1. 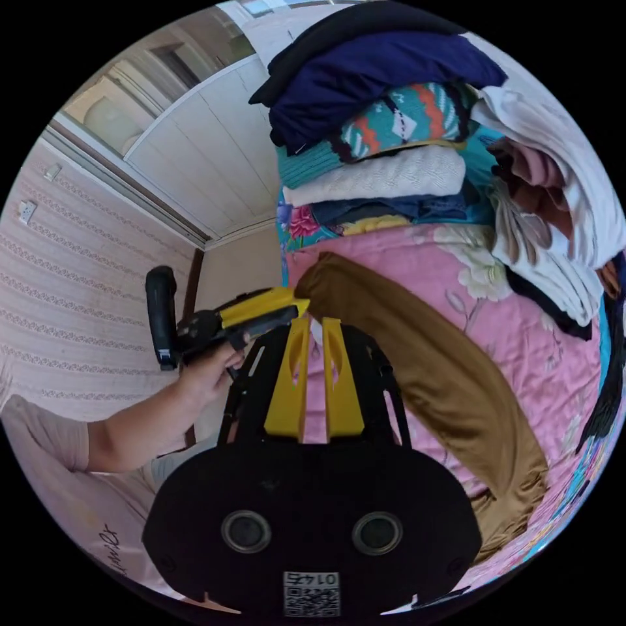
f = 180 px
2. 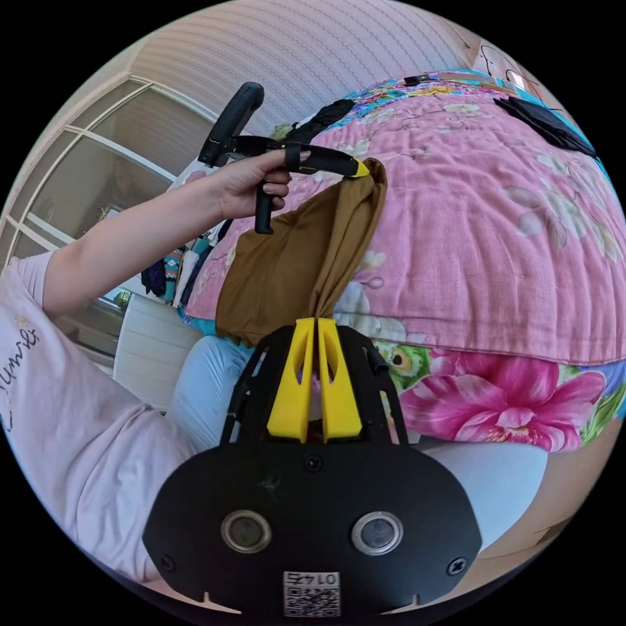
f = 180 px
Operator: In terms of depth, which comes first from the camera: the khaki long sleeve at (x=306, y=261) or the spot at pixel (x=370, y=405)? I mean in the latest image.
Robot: spot at pixel (x=370, y=405)
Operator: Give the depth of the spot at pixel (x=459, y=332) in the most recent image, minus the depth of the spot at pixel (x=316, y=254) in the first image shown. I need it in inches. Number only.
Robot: -7.0
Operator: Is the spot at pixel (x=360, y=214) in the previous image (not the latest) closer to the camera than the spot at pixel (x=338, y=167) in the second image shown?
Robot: nope
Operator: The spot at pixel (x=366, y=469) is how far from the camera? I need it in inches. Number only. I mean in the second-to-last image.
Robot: 1.6
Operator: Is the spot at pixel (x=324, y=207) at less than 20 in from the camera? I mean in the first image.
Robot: yep
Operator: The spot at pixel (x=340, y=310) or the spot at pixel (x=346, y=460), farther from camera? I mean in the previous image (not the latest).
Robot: spot at pixel (x=340, y=310)
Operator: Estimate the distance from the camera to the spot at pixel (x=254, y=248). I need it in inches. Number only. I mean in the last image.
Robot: 15.5
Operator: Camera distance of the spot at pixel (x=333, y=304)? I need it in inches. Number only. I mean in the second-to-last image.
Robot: 10.0
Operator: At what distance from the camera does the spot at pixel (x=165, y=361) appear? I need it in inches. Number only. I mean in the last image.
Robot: 46.8
